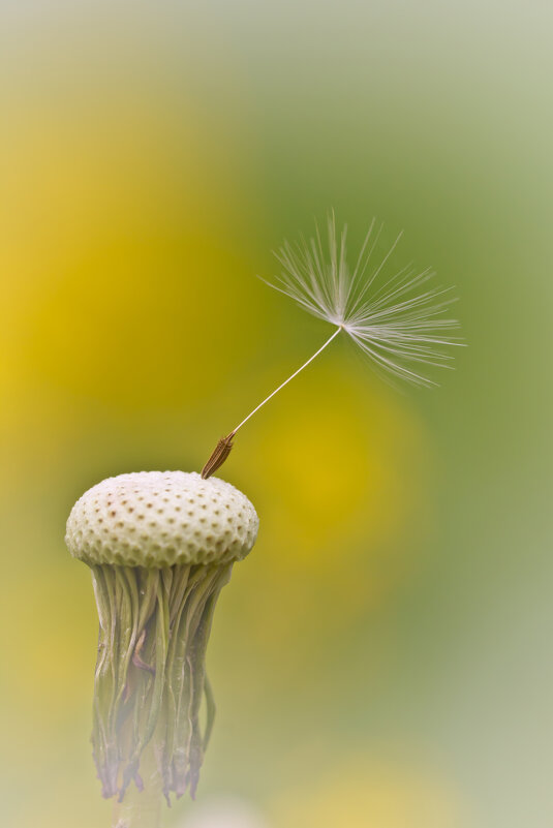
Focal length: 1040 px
(1) Give me a length estimate for the bumpy white dome at <160, 521>.
Solution: 0.4 inches
